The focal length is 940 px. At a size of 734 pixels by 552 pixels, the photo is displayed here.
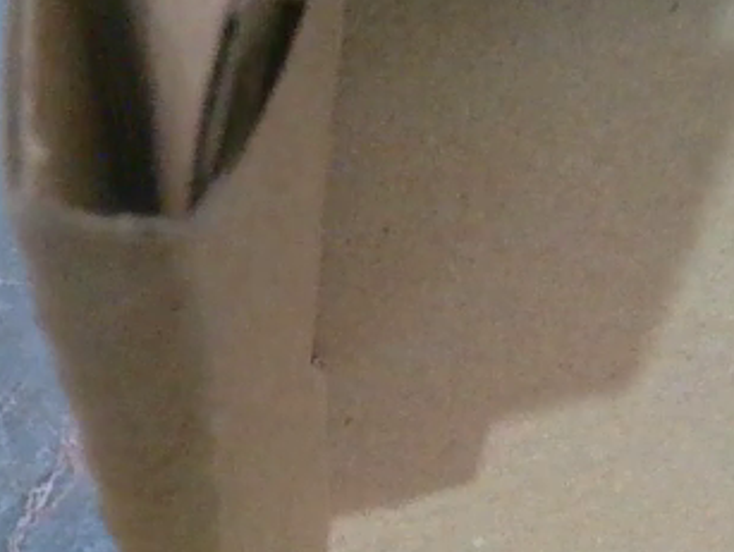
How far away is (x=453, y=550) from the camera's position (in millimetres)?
124

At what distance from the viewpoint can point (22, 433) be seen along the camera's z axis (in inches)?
6.74

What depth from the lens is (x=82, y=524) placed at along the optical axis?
0.537 feet

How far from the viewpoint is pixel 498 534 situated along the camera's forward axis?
12.5 cm
